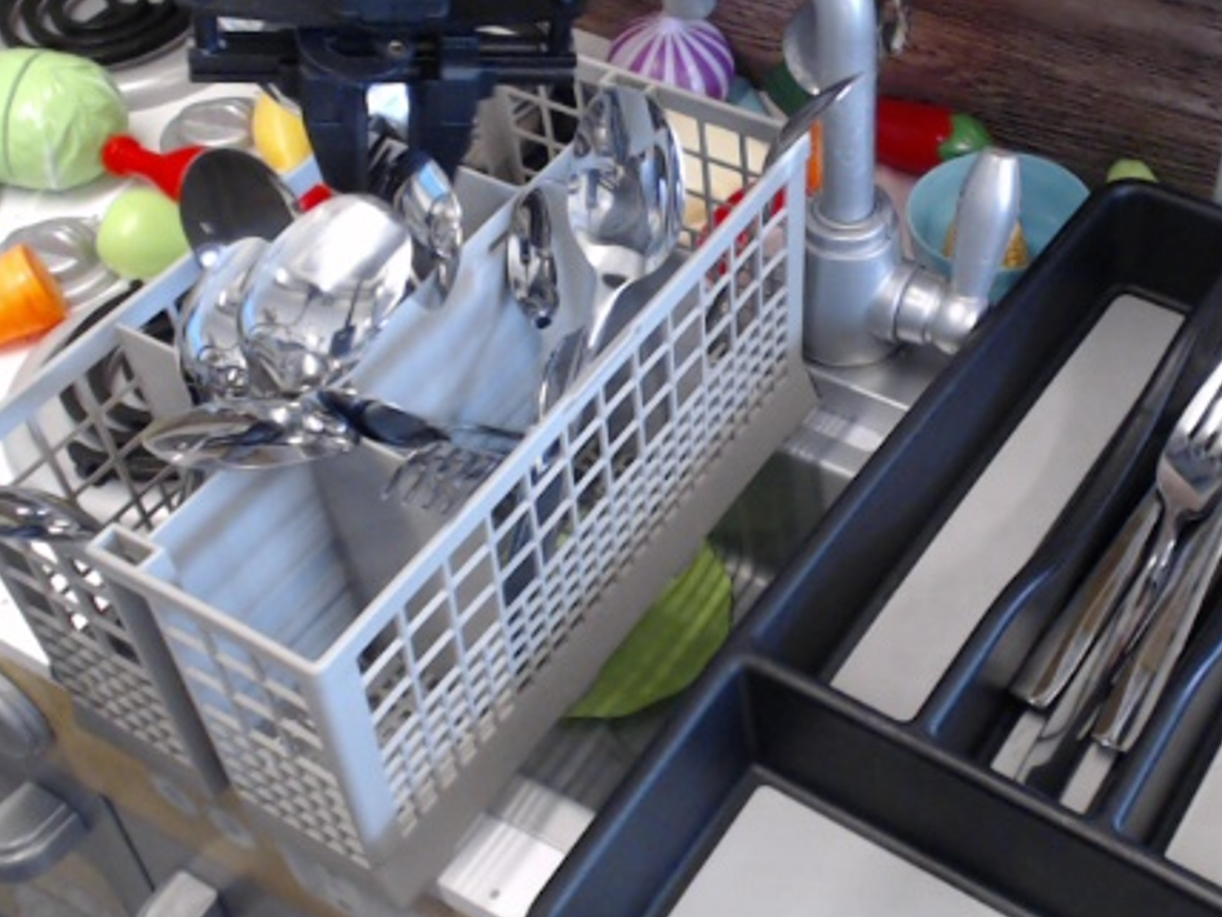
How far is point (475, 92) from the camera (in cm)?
46.6
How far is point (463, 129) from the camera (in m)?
0.476
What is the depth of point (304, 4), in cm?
44.1
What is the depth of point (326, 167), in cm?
47.7
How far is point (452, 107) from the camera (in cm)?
46.8
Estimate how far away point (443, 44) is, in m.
0.462
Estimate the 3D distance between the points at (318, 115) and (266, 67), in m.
0.018
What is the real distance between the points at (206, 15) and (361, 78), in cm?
4.2
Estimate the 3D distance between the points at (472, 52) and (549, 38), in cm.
2.2
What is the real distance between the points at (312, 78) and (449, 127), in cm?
3.9
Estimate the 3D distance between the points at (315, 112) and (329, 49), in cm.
1.8
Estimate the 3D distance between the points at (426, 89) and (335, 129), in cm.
2.7
